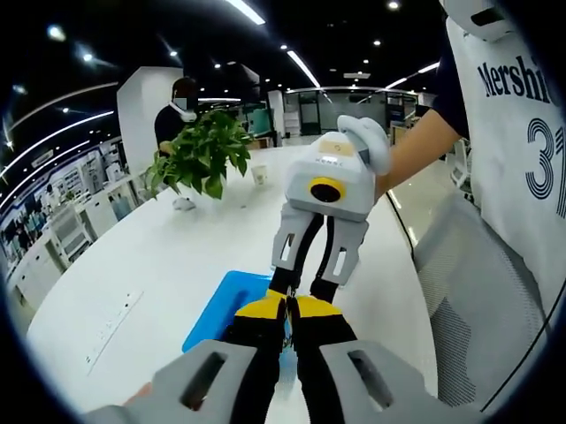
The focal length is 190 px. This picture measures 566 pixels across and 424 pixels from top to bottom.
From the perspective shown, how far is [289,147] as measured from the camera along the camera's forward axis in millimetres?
1567

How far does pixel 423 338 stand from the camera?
17.8 centimetres

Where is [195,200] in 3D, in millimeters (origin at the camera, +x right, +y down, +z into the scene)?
(-377, -54, 708)

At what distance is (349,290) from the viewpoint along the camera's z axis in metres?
0.30

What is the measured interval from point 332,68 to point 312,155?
595.2 centimetres

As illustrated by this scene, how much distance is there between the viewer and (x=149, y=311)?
0.27 m

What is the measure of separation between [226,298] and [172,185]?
455 mm

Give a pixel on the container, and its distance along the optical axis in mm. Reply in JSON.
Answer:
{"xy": [225, 309], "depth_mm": 271}

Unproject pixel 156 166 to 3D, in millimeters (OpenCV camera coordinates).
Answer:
(-423, -155, 488)

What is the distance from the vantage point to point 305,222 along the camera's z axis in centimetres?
17.6

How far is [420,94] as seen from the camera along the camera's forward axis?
4132mm

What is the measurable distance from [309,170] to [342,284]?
98 millimetres

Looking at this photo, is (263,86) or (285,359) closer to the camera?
(285,359)

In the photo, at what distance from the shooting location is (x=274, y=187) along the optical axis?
30.00 inches

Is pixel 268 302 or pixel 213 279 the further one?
pixel 213 279

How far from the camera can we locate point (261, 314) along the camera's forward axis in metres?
0.09

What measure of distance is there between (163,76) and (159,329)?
13.818 feet

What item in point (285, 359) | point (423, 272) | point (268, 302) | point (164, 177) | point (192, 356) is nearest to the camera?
point (192, 356)
